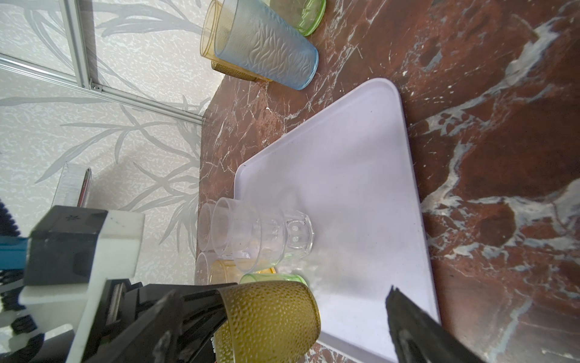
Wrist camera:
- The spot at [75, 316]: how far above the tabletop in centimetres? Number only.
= 22.9
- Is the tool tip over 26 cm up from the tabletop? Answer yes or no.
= no
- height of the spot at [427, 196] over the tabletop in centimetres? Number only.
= 0.0
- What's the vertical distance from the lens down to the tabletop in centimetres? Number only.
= 21.2
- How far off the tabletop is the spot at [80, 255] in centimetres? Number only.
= 22.9
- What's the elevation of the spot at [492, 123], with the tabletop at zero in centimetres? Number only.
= 0.0
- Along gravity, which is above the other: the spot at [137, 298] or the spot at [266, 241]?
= spot at [137, 298]
